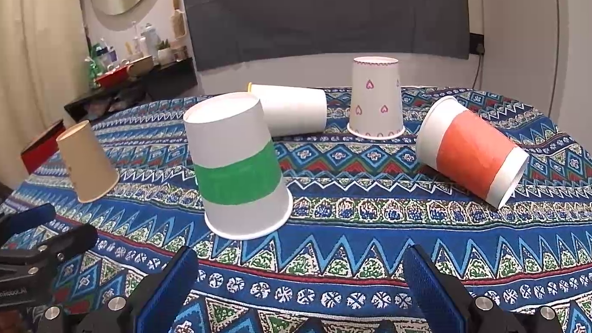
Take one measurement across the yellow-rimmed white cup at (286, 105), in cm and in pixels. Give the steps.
Actual size ≈ 6.0 cm
Edge pixels: (284, 136), (288, 86)
Size in pixels = √((288 - 284)² + (136 - 86)²) = 50 px
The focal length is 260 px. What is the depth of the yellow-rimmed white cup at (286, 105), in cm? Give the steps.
Distance = focal length · actual size / size in pixels = 260 · 6.0 / 50 = 31.2 cm
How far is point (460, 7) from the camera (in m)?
0.715
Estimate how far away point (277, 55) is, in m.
0.972
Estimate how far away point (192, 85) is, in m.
1.064
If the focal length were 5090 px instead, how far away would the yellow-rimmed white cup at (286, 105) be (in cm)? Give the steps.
Distance = focal length · actual size / size in pixels = 5090 · 6.0 / 50 = 610.8 cm
